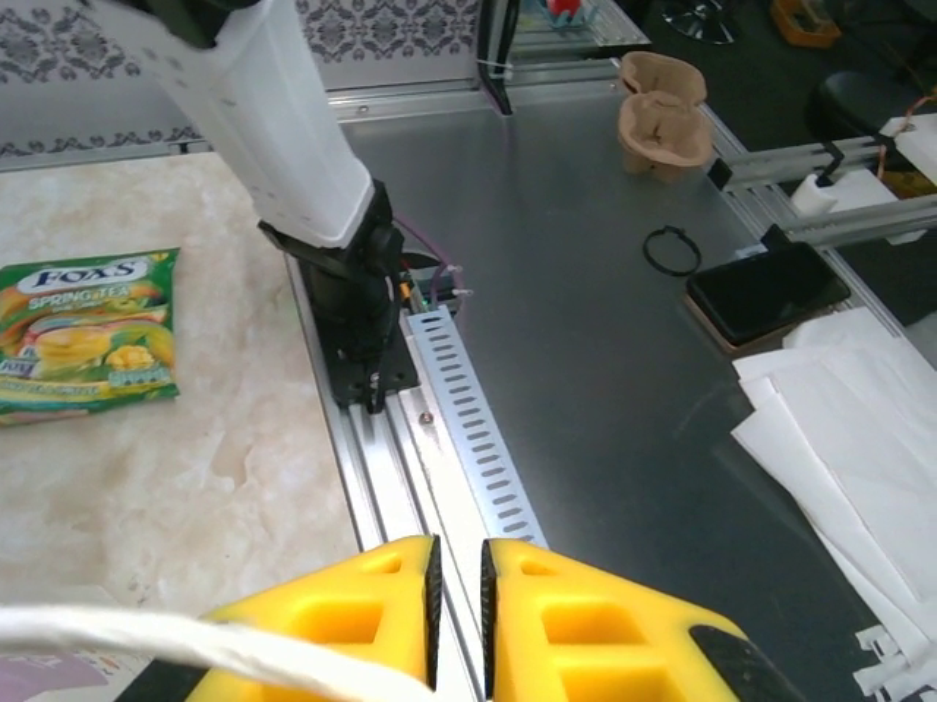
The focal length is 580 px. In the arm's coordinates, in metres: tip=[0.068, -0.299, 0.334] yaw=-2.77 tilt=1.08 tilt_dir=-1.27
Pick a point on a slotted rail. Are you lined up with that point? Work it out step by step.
Slotted rail: pixel (466, 424)
Going straight down, the gripper lands: below the picture
Gap right in the picture: about 0.045 m
Gap up in the picture: about 0.198 m
Picture right, in the arm's axes = (cos(yaw), sin(yaw)) = (cos(-2.77), sin(-2.77)) = (-0.932, -0.363)
Picture up, in the arm's axes = (-sin(yaw), cos(yaw)) = (0.363, -0.932)
Move = gap right * picture right + gap up * picture up = 0.045 * (-0.932, -0.363) + 0.198 * (0.363, -0.932) = (0.030, -0.201) m
Goal = tip + move = (0.068, -0.299) + (0.030, -0.201) = (0.098, -0.500) m
Distance to move = sqrt(0.030^2 + (-0.201)^2) = 0.203 m
Lined up (within 0.02 m)? 0.203 >= 0.02, so no
